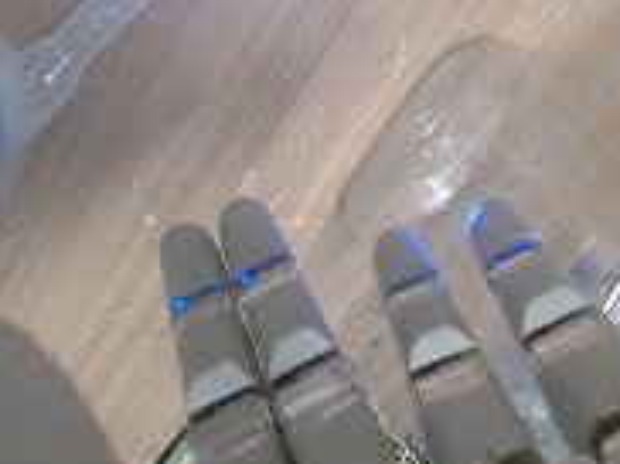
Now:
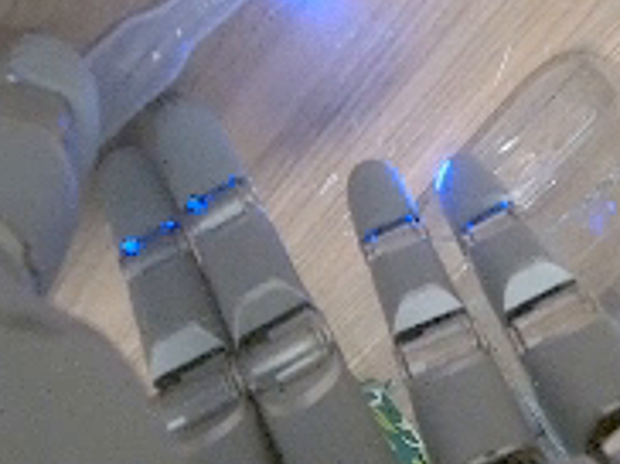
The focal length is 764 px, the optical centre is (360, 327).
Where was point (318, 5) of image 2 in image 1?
[202, 20]
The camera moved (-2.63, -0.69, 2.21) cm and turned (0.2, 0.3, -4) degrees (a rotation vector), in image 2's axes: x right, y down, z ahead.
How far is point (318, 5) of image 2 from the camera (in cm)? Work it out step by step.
Match in image 1: (202, 20)
Lens distortion: small, but non-square pixels can throw off triangulation
Depth by eye ≈ 16.6 cm
